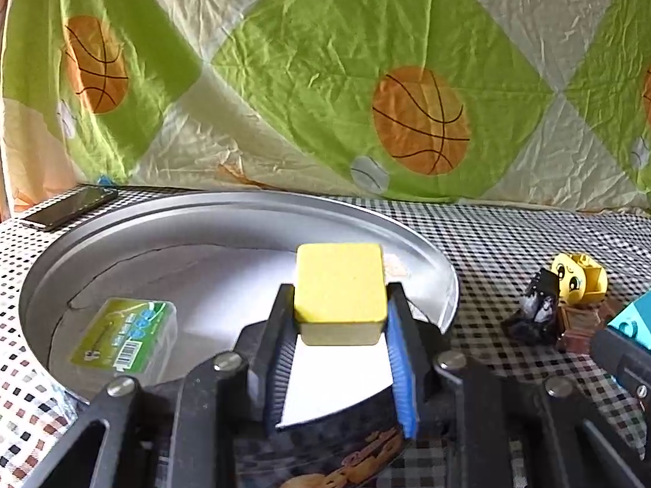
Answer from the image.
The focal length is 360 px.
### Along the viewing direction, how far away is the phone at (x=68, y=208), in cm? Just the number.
39.8

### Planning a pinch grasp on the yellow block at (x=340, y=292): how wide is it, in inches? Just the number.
1.1

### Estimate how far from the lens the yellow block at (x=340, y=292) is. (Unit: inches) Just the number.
4.3

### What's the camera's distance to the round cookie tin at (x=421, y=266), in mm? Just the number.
249

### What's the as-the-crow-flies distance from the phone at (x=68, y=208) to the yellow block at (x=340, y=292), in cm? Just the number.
48.1

